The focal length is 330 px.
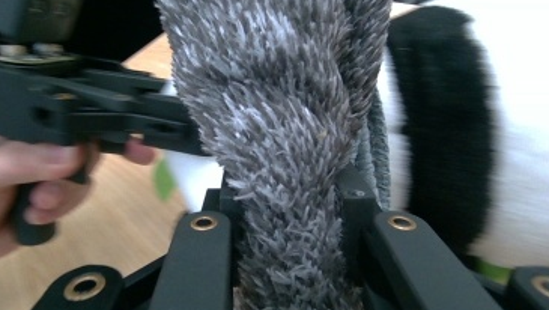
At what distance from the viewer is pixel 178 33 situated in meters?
0.075

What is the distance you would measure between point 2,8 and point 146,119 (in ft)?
0.277

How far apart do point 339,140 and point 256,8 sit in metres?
0.036

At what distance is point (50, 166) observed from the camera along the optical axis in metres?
0.145

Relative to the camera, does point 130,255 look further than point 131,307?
Yes

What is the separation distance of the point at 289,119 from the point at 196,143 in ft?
0.265

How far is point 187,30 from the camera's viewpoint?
0.074 m

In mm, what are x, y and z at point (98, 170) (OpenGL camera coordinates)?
(-188, -17, -338)

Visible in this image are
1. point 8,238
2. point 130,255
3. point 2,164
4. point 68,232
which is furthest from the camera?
point 68,232

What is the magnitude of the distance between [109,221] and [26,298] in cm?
8.6

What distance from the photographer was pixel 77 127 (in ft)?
0.420

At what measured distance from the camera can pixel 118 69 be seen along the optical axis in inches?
7.80

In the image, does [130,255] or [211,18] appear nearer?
[211,18]

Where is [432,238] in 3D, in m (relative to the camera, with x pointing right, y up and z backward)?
(0.033, -0.017, -0.069)

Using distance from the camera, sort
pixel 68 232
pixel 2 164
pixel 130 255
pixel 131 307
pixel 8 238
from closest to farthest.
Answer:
pixel 131 307
pixel 2 164
pixel 8 238
pixel 130 255
pixel 68 232

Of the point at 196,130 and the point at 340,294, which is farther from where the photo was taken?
the point at 196,130

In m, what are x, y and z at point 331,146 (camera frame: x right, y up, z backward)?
(0.013, 0.002, -0.079)

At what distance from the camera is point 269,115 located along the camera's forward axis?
0.076m

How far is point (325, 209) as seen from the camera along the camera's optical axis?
7.8cm

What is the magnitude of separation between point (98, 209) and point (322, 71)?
0.974ft

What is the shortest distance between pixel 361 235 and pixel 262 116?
0.036m

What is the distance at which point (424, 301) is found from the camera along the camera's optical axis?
0.052m

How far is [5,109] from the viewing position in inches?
4.89
